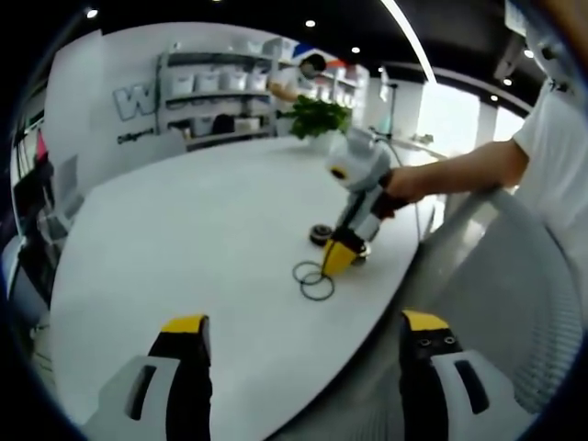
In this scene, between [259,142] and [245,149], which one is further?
[259,142]

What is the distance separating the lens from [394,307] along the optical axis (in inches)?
9.11

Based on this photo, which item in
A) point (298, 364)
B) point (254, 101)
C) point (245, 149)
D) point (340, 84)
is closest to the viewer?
point (298, 364)

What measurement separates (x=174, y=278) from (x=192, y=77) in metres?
2.189

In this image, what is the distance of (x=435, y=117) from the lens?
3371mm

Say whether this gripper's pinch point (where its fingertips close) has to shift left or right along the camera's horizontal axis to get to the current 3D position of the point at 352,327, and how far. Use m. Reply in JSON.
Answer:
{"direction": "right", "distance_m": 0.056}

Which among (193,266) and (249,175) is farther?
(249,175)

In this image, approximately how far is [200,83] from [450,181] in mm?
2288

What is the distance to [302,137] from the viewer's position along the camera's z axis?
89.5 centimetres

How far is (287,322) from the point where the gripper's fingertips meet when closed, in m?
0.100

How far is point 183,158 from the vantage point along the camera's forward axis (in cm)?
85.4

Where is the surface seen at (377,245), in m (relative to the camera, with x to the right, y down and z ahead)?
(0.137, 0.036, 0.329)

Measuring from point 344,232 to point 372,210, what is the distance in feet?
0.151

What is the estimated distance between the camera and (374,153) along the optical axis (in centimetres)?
22.2

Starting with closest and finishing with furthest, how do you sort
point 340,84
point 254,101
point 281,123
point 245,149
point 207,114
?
point 245,149
point 281,123
point 207,114
point 254,101
point 340,84

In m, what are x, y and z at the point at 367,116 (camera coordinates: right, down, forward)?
(1.748, -2.866, 4.329)

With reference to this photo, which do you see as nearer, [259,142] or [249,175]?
[249,175]

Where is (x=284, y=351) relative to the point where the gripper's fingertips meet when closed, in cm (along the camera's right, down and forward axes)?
(-2.0, 7.0, 5.4)

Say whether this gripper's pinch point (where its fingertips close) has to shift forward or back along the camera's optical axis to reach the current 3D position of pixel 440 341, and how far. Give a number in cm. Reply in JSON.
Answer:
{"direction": "back", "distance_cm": 5.3}

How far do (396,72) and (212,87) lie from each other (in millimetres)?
4719

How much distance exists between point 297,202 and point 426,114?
16.827 feet

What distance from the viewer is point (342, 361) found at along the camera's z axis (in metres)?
0.161

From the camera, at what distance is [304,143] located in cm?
117.6

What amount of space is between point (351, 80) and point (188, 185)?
418.7 cm

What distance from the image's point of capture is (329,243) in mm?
274

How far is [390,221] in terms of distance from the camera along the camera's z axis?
0.401 meters

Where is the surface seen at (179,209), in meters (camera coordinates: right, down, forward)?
(-0.289, -0.040, 0.403)
